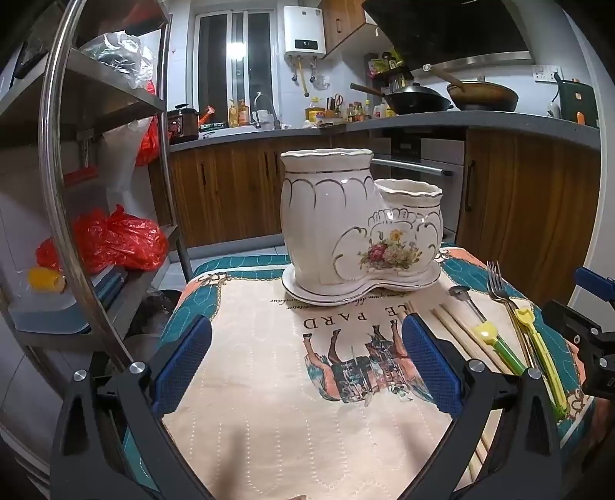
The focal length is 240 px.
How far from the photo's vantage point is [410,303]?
23.5 cm

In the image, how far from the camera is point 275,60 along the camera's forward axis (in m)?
1.620

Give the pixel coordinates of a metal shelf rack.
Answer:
(53, 122)

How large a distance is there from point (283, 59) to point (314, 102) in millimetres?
524

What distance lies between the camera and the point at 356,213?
0.186 meters

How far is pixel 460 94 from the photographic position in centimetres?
59.0

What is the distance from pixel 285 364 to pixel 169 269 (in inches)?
61.35

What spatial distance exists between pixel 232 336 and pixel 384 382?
137 millimetres

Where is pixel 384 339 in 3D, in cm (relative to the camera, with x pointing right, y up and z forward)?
(7.1, -7.7, 19.2)

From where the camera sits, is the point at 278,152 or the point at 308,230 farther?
the point at 278,152

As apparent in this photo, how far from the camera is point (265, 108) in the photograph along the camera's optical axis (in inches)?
71.15

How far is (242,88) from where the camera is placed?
5.563ft

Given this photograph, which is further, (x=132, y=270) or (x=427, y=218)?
(x=132, y=270)

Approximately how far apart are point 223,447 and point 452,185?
2.539 feet

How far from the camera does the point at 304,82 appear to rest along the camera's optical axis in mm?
1670

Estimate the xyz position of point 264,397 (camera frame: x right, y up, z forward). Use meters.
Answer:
(-0.029, -0.103, 0.144)

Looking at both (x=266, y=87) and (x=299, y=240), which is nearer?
(x=299, y=240)

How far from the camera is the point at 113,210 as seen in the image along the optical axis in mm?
754

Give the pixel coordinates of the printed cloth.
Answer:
(269,404)
